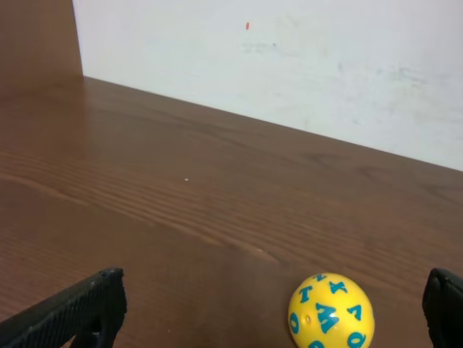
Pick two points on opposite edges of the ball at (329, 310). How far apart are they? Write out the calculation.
True size ≈ 5.9 cm
Edge pixels: (288, 310), (371, 310)
Apparent size = 371 - 288 = 83 px
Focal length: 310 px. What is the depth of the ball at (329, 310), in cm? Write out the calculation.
Distance from the camera = focal length · true size / apparent size = 310 · 5.9 / 83 = 22.0 cm
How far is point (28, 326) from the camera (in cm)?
6.1
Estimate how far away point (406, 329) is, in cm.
28.2
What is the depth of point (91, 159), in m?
0.42
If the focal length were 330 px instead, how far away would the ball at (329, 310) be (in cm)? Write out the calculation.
Distance from the camera = focal length · true size / apparent size = 330 · 5.9 / 83 = 23.5 cm
